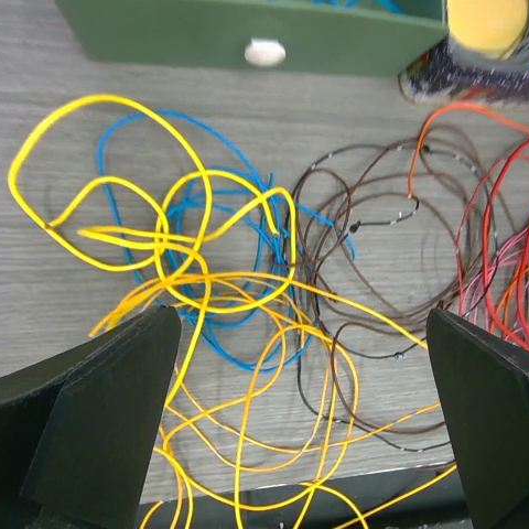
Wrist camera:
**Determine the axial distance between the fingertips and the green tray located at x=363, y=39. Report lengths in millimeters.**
153 mm forward.

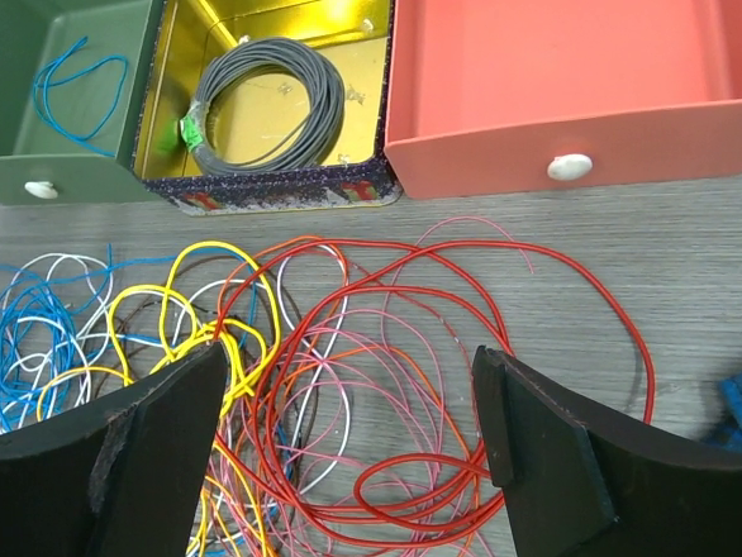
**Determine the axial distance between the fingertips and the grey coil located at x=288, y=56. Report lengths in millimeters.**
281 mm forward.

